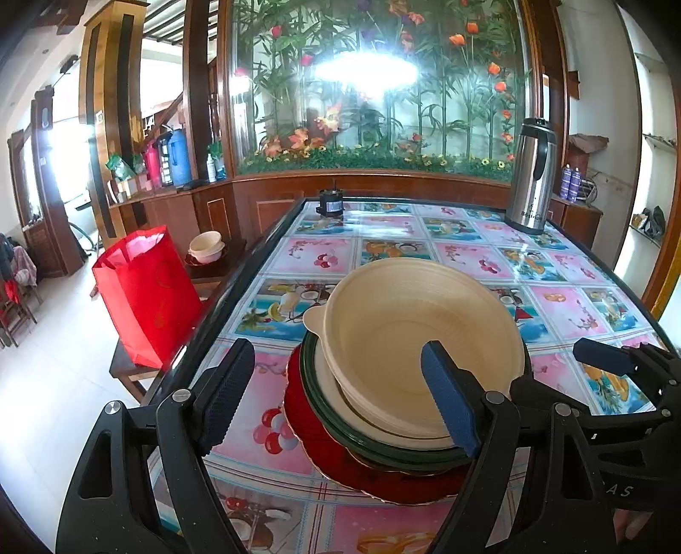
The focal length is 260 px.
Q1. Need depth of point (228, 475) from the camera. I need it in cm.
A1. 15.1

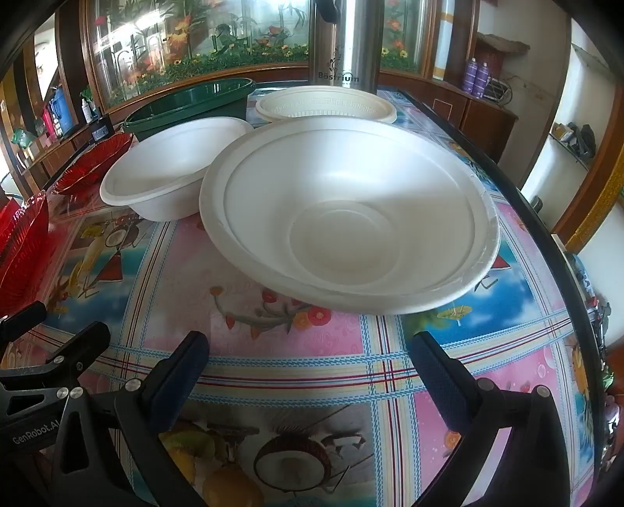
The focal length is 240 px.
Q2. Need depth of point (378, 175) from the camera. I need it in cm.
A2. 16.2

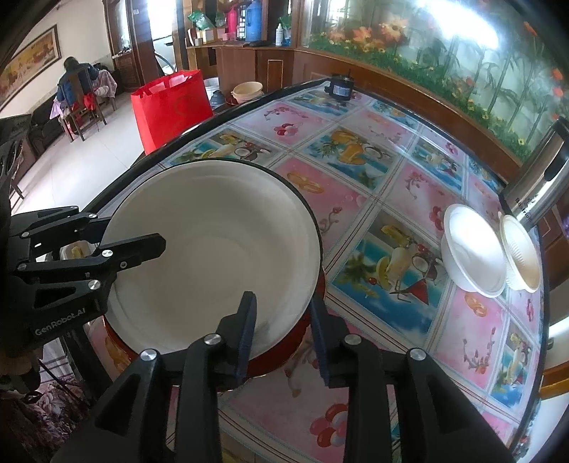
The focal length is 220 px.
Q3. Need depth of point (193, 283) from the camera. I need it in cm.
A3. 16.4

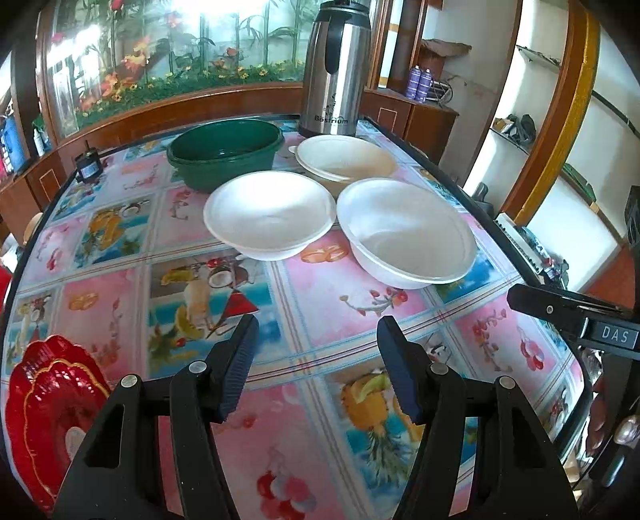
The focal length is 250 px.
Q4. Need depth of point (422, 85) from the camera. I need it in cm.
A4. 105.8

